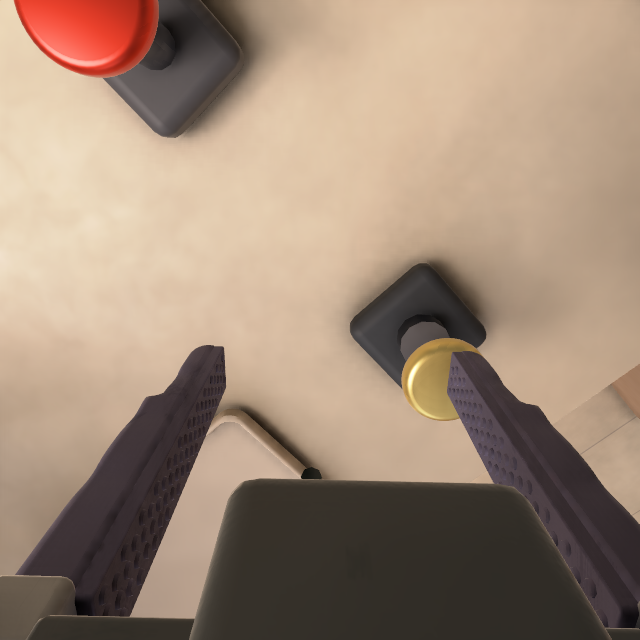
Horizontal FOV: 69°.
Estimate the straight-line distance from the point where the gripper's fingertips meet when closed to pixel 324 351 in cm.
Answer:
12.7

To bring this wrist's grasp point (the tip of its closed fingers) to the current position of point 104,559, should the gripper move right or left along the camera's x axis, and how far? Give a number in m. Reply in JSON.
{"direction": "left", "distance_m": 0.042}

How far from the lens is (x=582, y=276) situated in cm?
27.8

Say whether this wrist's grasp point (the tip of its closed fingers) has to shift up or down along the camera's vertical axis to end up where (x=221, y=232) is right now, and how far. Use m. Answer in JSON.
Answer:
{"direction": "up", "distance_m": 0.069}

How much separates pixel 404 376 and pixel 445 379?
0.060ft

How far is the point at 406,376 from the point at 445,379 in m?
0.017

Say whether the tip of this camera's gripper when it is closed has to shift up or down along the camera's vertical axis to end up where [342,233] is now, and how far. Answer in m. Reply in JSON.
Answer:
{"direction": "up", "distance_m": 0.069}

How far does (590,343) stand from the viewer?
29.2 cm

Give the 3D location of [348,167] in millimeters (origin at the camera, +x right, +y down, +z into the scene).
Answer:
(16, -85, 259)

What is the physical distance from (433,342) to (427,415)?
0.035 m

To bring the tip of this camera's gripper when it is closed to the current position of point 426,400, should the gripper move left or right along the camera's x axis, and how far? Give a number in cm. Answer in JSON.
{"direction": "right", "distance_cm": 4.2}

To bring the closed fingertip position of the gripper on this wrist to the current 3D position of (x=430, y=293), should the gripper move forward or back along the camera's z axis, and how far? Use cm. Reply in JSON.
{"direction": "forward", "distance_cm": 9.2}

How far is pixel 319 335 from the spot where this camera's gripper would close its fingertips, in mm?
124

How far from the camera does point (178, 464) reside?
11.3 centimetres

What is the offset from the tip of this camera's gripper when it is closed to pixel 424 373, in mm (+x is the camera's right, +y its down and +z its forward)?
(41, 6, 39)

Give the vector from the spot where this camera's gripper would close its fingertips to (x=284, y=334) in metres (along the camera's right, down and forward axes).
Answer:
(-0.029, -0.009, 0.123)

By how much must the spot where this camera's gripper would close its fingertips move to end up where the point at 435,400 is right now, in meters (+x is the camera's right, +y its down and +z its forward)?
(0.047, 0.019, 0.044)

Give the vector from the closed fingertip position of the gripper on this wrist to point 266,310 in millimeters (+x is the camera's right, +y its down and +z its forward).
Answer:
(-39, -24, 118)

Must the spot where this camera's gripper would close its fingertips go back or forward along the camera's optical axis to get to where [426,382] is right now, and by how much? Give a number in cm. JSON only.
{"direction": "forward", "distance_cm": 4.1}

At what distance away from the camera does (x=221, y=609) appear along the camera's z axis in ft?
0.113
